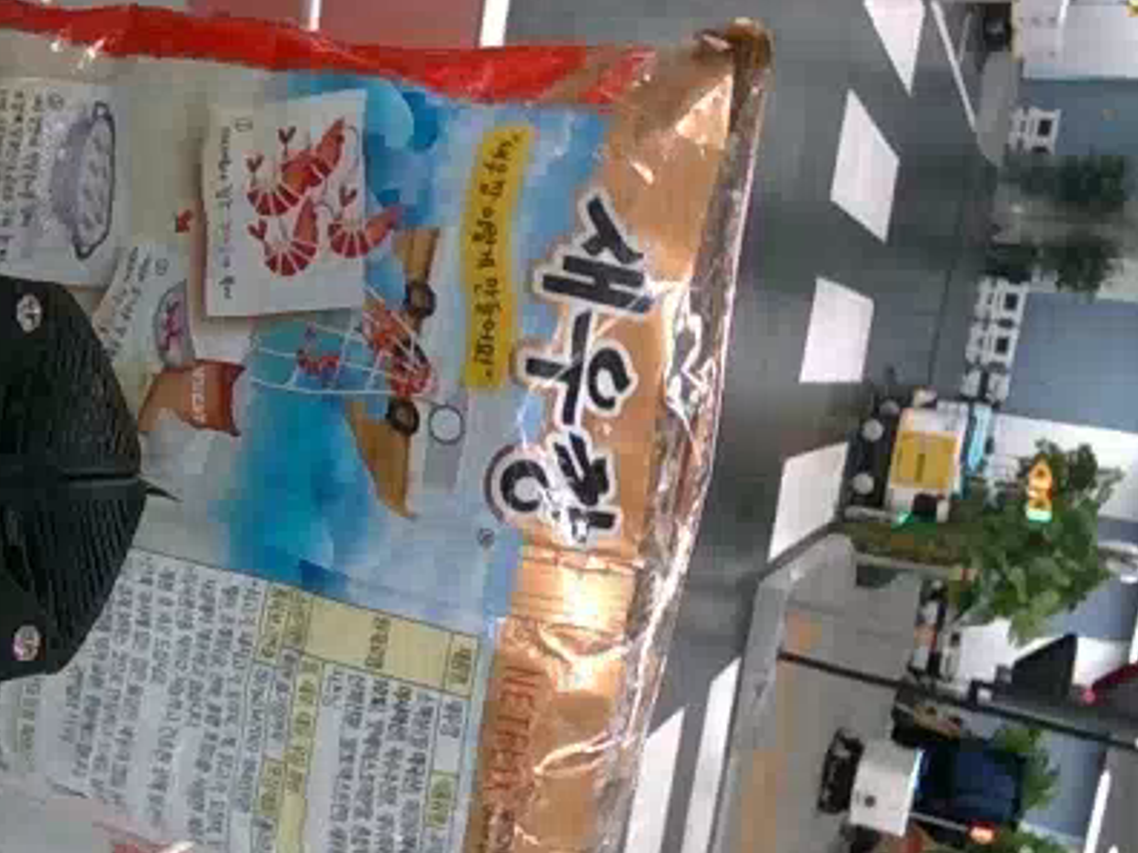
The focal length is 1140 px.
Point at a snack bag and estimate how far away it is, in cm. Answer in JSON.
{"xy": [406, 291], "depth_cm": 19.0}
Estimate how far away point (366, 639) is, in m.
0.197
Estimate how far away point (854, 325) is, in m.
6.175
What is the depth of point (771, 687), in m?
5.845
